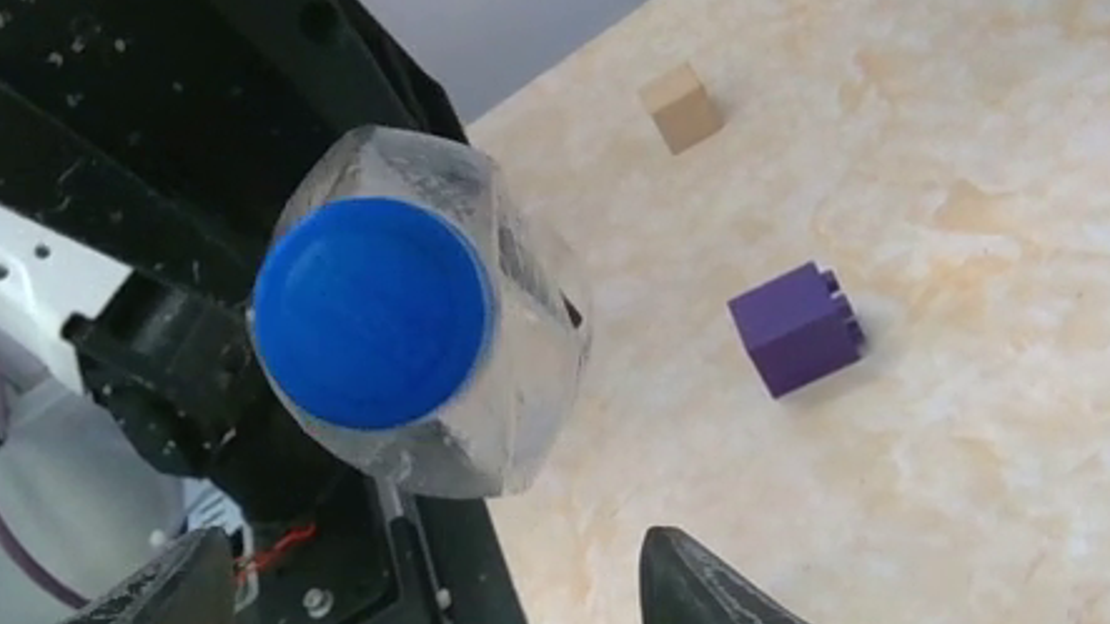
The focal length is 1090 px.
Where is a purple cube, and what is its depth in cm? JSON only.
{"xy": [795, 327], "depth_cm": 41.9}
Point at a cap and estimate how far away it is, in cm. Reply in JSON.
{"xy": [372, 312], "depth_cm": 13.5}
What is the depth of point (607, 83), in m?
0.668
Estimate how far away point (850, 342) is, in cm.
42.5
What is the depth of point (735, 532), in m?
0.415
